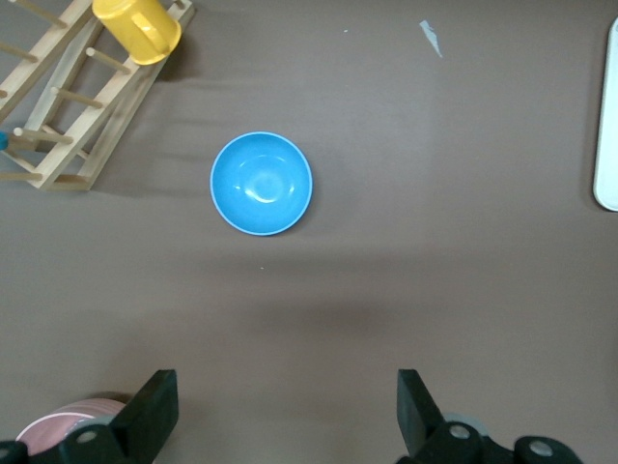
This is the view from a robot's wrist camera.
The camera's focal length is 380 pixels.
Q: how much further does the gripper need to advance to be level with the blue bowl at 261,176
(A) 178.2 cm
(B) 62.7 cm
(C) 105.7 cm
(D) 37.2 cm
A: (D)
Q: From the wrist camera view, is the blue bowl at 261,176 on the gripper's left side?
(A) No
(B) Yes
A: (B)
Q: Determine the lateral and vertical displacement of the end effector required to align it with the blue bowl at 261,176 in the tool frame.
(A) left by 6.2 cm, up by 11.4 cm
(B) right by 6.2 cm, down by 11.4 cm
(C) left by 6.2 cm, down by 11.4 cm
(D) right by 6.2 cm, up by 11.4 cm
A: (A)
